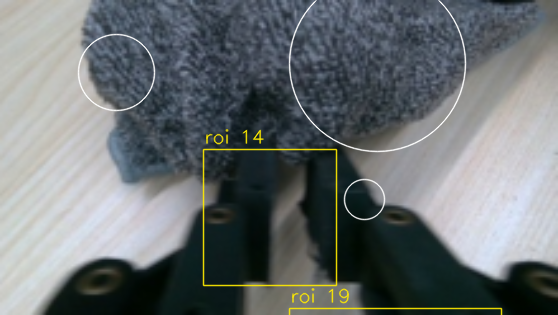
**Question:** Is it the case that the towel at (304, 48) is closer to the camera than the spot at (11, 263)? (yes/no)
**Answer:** Yes.

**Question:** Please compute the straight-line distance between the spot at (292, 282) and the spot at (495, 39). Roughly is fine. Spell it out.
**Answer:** Eleven centimetres.

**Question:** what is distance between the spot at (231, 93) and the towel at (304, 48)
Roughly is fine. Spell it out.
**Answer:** Two centimetres.

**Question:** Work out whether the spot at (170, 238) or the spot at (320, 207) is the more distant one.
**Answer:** The spot at (170, 238).

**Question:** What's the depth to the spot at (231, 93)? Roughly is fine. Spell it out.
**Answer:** Nine centimetres.

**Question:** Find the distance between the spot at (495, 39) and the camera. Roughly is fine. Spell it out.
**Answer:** Twelve centimetres.

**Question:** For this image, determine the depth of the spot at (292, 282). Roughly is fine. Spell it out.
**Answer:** Twelve centimetres.

